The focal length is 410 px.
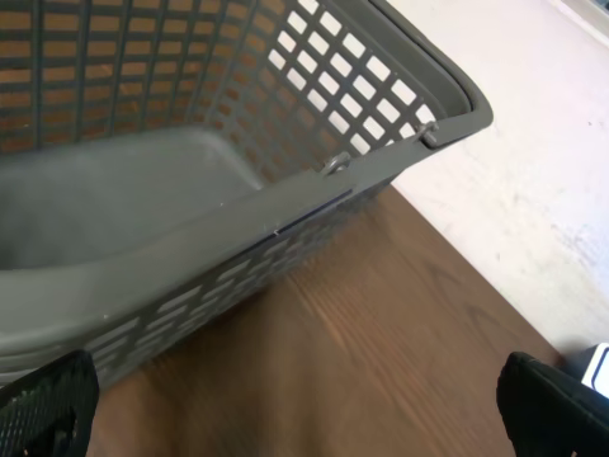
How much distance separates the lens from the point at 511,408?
91 millimetres

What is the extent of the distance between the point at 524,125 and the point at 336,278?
1.197 feet

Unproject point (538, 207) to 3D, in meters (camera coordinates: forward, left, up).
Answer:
(0.631, -0.358, 0.032)

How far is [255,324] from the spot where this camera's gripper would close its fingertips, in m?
0.348

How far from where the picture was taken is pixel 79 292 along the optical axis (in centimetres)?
10.6

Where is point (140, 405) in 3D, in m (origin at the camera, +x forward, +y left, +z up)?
(0.333, 0.135, -0.145)

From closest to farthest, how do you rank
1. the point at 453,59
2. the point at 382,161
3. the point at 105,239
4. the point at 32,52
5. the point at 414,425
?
the point at 382,161 → the point at 32,52 → the point at 105,239 → the point at 414,425 → the point at 453,59

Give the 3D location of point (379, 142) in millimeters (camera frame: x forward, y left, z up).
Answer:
(404, -74, 84)

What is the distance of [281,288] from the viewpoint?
479 mm

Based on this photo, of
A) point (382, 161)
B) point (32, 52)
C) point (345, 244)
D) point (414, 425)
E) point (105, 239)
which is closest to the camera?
point (382, 161)

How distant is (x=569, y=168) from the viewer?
0.592 meters

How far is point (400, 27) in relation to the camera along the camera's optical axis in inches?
14.96

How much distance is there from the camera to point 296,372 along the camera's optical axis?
0.421 metres

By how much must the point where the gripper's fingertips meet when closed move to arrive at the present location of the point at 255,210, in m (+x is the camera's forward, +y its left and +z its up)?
(0.047, 0.015, 0.040)

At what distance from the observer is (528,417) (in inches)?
3.33

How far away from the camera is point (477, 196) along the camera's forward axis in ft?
2.230

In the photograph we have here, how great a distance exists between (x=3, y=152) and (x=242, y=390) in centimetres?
30.9

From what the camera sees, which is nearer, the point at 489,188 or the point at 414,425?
the point at 414,425

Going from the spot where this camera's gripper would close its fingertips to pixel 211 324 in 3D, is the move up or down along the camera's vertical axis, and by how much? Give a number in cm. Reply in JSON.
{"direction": "down", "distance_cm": 6.1}

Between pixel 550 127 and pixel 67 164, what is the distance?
0.622 metres

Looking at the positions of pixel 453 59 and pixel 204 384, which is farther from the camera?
pixel 453 59

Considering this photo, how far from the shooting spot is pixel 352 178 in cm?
17.3

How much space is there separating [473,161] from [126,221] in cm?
53.1

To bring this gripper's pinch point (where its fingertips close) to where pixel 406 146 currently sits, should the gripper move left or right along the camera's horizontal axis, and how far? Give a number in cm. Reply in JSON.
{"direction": "right", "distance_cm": 5.8}

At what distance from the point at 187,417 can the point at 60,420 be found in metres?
0.294

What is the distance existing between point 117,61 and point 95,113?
6.0 centimetres
